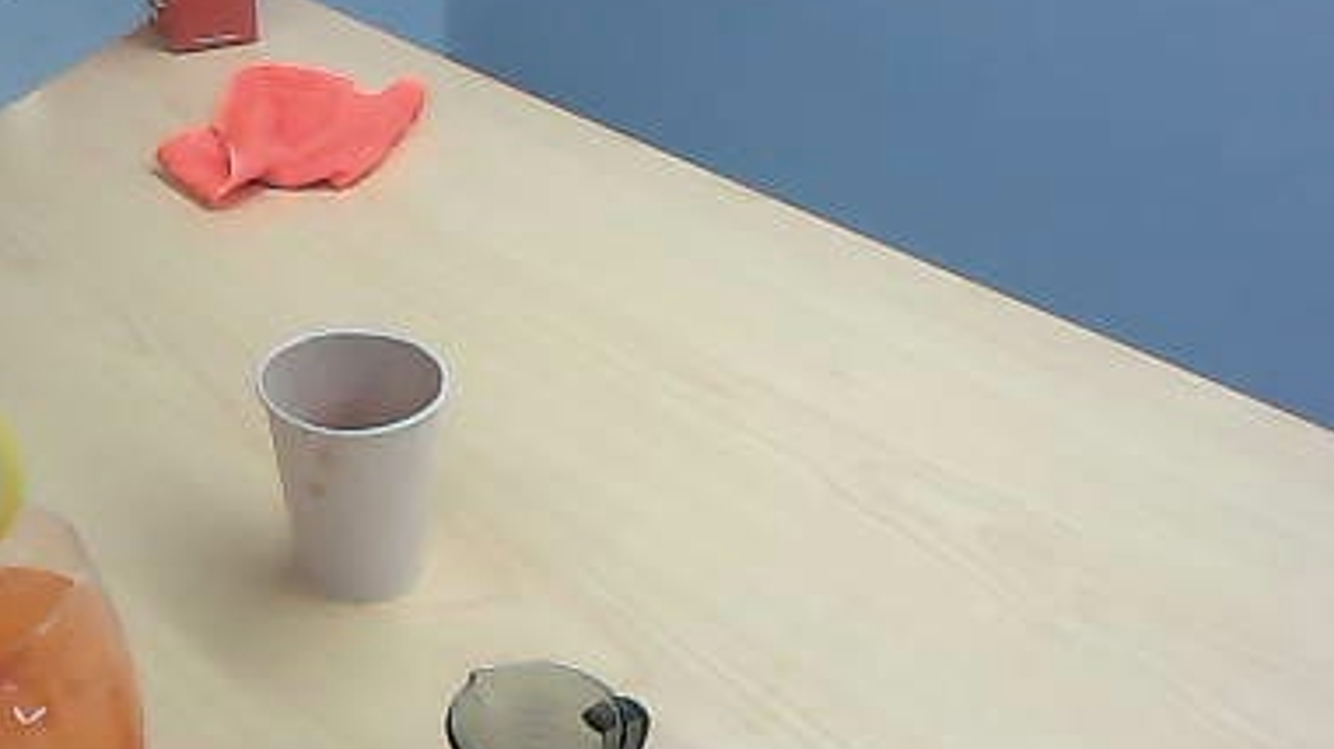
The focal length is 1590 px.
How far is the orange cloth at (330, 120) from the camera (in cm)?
103.1
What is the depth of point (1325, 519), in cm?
71.7
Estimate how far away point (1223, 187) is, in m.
1.644
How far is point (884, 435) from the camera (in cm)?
76.6
